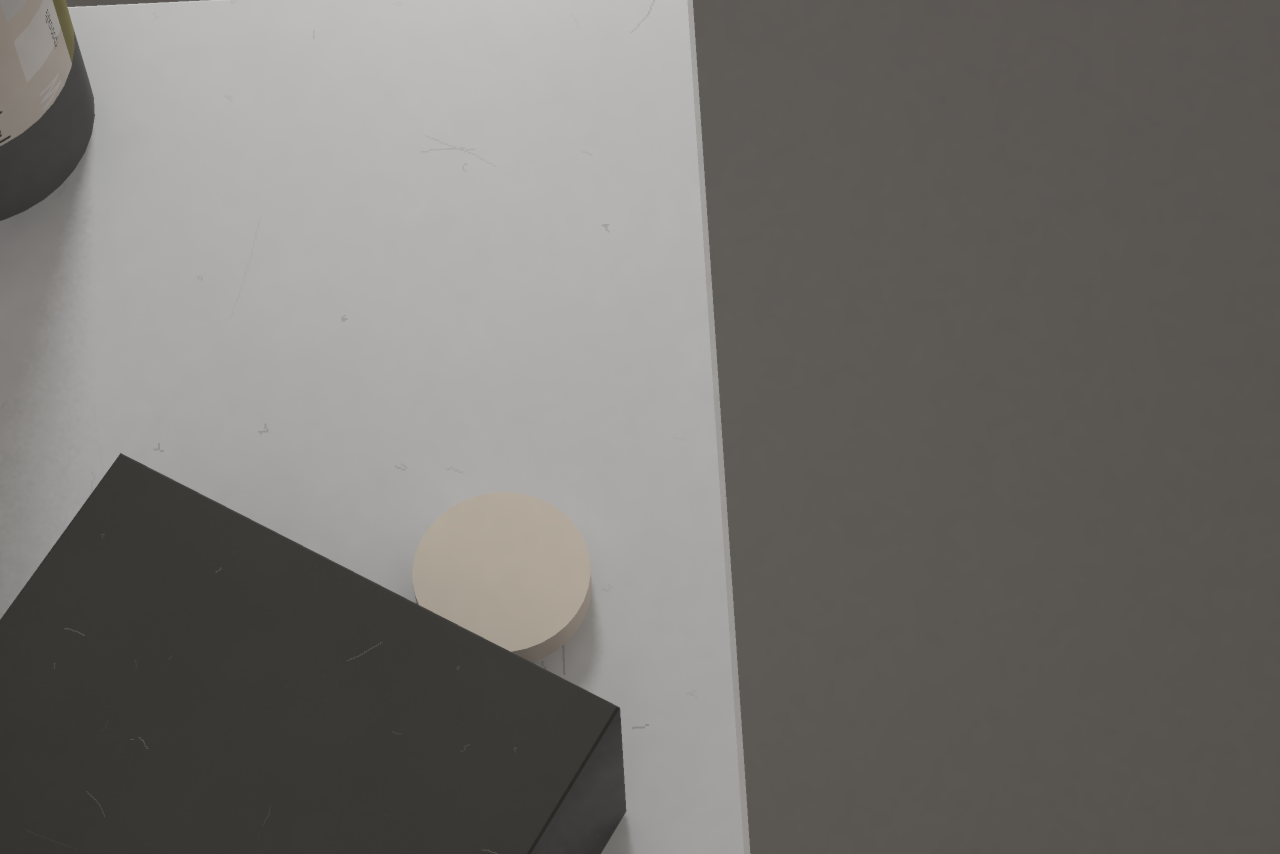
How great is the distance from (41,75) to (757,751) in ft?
3.053

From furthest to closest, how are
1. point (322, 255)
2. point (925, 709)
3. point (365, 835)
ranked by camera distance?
point (925, 709), point (322, 255), point (365, 835)

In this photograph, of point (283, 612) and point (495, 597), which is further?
point (495, 597)

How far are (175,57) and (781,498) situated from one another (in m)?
0.899

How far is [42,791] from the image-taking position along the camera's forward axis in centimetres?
86.9

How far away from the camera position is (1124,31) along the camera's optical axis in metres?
2.100

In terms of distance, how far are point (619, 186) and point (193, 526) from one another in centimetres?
22.4

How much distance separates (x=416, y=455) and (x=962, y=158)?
1.098 meters

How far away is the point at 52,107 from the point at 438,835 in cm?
31.2

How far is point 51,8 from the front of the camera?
1.007 m

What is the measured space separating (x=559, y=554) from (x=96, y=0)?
1247mm

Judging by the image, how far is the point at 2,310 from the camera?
1039 millimetres

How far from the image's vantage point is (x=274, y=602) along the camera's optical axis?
89.6 centimetres

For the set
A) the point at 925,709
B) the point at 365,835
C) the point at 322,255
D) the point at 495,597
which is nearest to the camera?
the point at 365,835

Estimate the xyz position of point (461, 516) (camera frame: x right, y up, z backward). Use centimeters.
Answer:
(-5.7, -2.8, -98.6)

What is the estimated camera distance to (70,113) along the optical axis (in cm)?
104.7

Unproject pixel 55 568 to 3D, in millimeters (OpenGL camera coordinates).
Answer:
(-170, -41, -902)

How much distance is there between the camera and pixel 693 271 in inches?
41.01

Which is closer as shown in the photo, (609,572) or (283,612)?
(283,612)

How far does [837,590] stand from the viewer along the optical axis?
74.89 inches

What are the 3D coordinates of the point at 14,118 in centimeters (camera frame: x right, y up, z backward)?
(-20.5, 10.1, -101.7)

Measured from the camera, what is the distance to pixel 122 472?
0.917 meters
